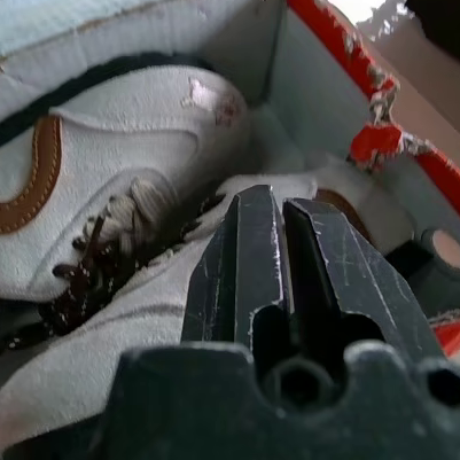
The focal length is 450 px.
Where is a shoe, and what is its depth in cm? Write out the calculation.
Location: (118, 155)
Endpoints: (13, 139), (88, 263)
Size in pixels = √((88 − 13)² + (263 − 139)²) = 145 px
Actual size ≈ 4.7 cm
Depth = focal length × actual size / size in pixels = 450 × 4.7 / 145 = 14.6 cm
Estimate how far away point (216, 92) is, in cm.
17.5
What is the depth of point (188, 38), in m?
0.175
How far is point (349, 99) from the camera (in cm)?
17.9
